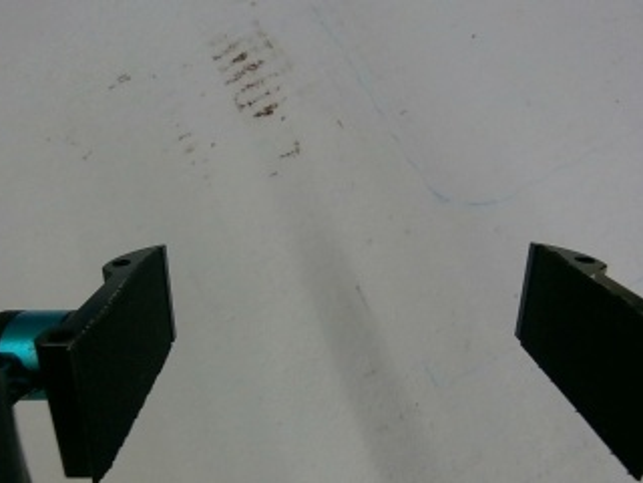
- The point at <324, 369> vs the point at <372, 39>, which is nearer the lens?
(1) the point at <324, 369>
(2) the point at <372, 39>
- (1) the point at <324, 369>
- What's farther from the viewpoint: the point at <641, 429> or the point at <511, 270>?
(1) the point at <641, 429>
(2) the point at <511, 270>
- (2) the point at <511, 270>
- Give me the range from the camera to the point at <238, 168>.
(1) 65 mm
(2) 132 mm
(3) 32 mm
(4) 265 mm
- (4) 265 mm
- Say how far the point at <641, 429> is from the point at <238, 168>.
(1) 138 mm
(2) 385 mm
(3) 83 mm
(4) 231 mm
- (4) 231 mm
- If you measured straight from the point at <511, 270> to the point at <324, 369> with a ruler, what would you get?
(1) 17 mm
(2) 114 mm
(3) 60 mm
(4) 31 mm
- (2) 114 mm
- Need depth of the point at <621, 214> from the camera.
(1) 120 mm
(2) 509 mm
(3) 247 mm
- (3) 247 mm
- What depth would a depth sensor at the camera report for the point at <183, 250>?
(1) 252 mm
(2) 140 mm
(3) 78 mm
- (1) 252 mm
